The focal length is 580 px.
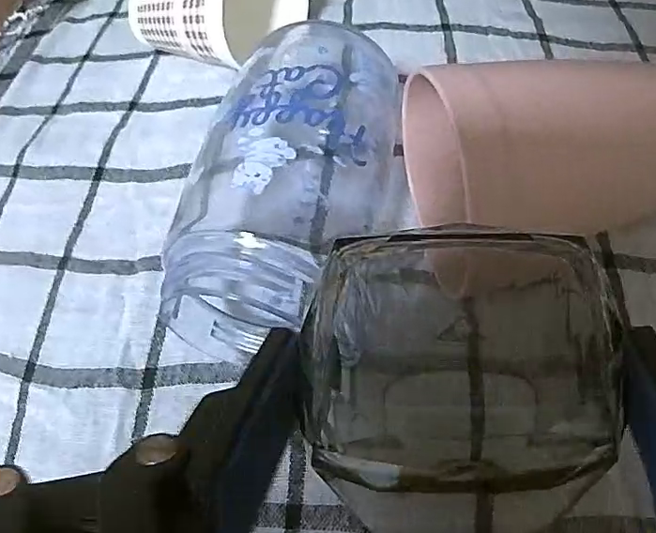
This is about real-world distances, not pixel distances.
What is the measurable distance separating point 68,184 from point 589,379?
0.27 m

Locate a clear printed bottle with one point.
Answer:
[286, 179]

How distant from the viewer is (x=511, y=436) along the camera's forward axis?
0.314 ft

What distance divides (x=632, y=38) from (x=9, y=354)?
0.38 metres

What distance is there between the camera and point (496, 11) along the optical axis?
1.052ft

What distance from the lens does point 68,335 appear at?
0.750 feet

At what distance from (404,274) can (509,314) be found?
22mm

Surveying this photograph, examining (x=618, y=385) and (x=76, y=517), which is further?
(x=618, y=385)

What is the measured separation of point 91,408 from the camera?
0.683 feet

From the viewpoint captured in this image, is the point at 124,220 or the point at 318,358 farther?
the point at 124,220

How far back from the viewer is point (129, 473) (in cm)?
8.0

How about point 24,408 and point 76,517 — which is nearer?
point 76,517

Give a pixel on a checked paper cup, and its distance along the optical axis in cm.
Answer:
(223, 1), 26.1 cm

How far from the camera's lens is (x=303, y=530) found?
0.17 metres

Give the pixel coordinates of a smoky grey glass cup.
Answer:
(461, 367)

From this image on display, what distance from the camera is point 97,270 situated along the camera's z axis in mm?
246

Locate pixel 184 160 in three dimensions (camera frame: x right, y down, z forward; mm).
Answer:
(-73, -50, 278)

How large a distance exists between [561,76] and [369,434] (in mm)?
141

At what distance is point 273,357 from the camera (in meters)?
0.11

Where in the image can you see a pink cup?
(561, 143)

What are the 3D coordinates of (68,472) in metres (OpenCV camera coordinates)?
(-0.101, 0.079, 0.194)
